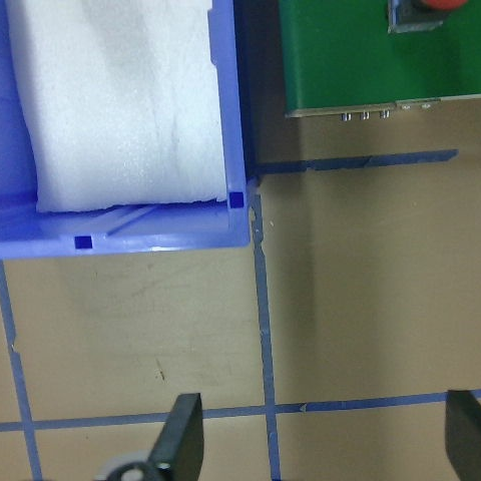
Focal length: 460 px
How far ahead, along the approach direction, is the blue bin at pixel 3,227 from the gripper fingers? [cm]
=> The gripper's remaining advance to be level with the blue bin at pixel 3,227 is 18 cm.
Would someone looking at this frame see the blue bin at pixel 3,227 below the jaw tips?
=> No.
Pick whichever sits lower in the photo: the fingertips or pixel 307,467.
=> Pixel 307,467 is lower in the photo.
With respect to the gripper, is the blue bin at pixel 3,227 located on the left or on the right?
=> Horizontally, the blue bin at pixel 3,227 is offset from the gripper to the left.
